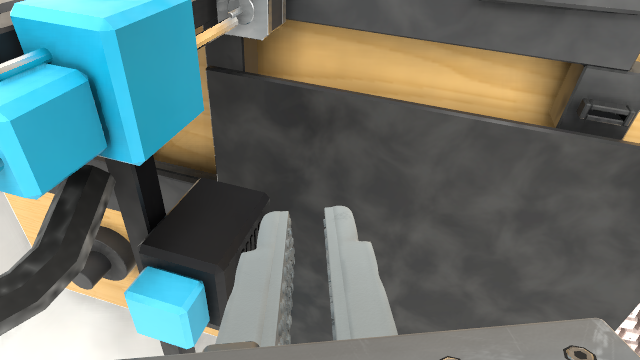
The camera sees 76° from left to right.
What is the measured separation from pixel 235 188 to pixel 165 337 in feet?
0.349

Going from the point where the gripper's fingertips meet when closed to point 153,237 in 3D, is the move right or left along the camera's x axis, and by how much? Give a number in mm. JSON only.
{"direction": "left", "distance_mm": 98}

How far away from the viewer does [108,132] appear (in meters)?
0.187

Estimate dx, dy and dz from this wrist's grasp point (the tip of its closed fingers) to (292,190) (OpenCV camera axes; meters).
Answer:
(-0.022, -0.010, 0.227)

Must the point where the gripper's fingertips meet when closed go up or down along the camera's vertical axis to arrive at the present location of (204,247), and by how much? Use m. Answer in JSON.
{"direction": "down", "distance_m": 0.021}

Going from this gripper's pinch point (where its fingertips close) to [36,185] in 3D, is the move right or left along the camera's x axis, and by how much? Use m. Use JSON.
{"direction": "left", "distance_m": 0.103}

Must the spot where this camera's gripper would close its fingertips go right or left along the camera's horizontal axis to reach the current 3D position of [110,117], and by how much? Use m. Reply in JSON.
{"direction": "left", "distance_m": 0.089}

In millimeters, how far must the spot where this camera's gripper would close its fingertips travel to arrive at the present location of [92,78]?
111

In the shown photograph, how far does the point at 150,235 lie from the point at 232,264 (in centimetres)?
5.4

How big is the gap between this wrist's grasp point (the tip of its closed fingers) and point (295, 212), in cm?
24.4

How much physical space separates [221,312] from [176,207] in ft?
0.247

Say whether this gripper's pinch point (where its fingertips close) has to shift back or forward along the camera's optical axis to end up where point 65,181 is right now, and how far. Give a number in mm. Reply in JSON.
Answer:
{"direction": "forward", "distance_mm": 39}

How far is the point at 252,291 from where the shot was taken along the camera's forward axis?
0.110 metres

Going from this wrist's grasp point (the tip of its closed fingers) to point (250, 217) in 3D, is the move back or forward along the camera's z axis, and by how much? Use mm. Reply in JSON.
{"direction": "forward", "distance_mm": 109}

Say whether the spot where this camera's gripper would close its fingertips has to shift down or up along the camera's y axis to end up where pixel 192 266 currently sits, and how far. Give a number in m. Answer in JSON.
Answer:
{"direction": "down", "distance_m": 0.030}

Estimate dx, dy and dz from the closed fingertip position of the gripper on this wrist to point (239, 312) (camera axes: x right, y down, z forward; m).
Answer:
(-0.016, 0.013, -0.060)

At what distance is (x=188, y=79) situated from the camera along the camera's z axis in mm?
218

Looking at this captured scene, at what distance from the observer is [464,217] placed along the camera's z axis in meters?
0.352

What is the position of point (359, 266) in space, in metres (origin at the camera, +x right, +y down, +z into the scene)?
(0.011, 0.025, 0.117)

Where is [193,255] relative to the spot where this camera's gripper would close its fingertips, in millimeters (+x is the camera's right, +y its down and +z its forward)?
(-70, 24, 79)
